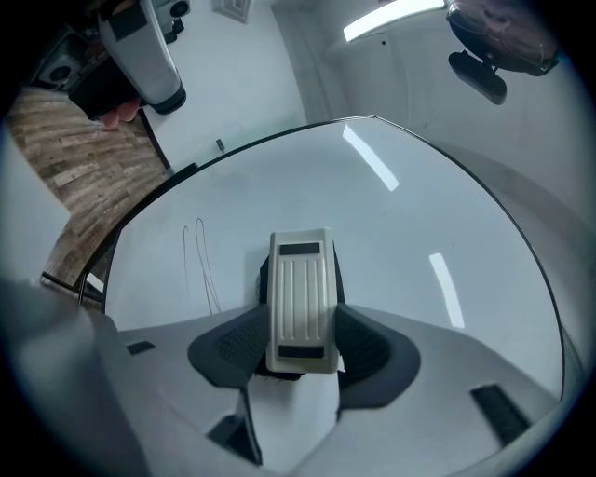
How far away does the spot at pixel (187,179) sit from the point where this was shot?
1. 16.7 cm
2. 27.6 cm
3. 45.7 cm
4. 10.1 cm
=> 2. 27.6 cm
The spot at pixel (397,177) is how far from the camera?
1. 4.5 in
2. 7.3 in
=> 2. 7.3 in
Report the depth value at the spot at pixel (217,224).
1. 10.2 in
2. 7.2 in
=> 2. 7.2 in
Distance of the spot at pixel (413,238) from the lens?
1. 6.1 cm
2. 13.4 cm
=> 2. 13.4 cm
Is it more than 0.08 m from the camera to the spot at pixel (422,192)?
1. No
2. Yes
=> 2. Yes
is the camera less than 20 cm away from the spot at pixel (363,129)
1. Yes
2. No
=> 2. No
